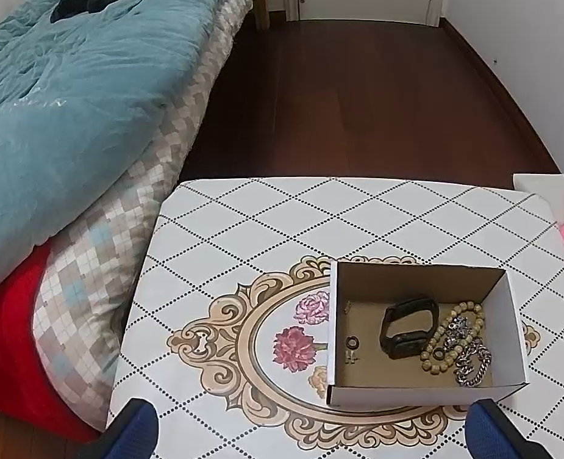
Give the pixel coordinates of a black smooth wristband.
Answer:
[408,326]

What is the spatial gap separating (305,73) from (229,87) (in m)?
0.337

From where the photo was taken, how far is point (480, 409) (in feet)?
0.284

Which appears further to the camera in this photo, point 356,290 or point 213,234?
point 213,234

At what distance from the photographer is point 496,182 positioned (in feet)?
3.663

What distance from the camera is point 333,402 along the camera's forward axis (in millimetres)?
311

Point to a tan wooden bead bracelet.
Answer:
[447,348]

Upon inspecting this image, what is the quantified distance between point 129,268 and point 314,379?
0.957 ft

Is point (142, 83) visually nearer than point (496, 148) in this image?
Yes

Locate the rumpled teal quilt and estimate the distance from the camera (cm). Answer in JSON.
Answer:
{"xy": [20, 140], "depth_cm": 39.3}

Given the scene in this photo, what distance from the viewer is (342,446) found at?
0.298 m

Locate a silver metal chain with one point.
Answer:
(474, 369)

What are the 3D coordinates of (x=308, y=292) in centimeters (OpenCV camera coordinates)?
(2.9, 6.9, 40.4)

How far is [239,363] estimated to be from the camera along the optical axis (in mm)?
360

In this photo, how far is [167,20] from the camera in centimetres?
66.6

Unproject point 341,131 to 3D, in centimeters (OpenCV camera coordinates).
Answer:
(20.6, -35.3, 129.5)

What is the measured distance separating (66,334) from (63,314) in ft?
0.082

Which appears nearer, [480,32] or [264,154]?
[264,154]

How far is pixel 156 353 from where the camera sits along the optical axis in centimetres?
37.3

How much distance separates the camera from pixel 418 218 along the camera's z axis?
1.504 ft

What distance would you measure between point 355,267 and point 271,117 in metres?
1.135
